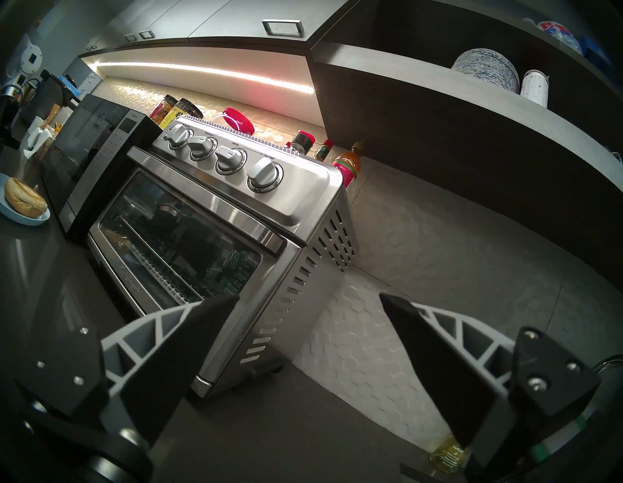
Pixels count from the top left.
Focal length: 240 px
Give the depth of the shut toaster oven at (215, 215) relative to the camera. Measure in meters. About 0.289 m
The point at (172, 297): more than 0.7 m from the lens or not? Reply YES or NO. NO
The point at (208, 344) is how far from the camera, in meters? About 0.090 m
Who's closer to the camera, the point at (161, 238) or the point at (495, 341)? The point at (495, 341)
